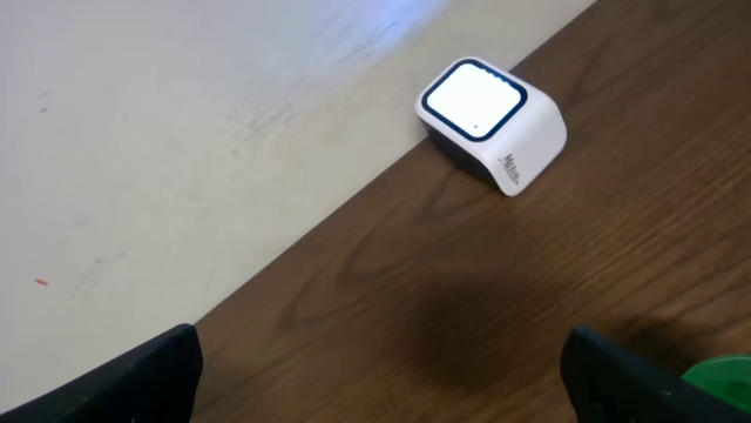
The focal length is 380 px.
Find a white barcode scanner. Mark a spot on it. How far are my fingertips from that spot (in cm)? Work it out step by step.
Where the fingertips would meet: at (374, 346), depth ~ 9.5 cm
White barcode scanner: at (491, 118), depth ~ 34.8 cm
Ahead = object depth - fingertip depth = 34.8 - 9.5 = 25.3 cm
Right of the fingertips ~ 10.4 cm
Down from the fingertips ~ -11.9 cm
Straight-line distance = sqrt(ahead**2 + right**2 + down**2) = sqrt(25.3**2 + 10.4**2 + (-11.9)**2) = 29.8 cm
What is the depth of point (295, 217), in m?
0.472
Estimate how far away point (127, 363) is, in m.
0.073
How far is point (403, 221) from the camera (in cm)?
42.1
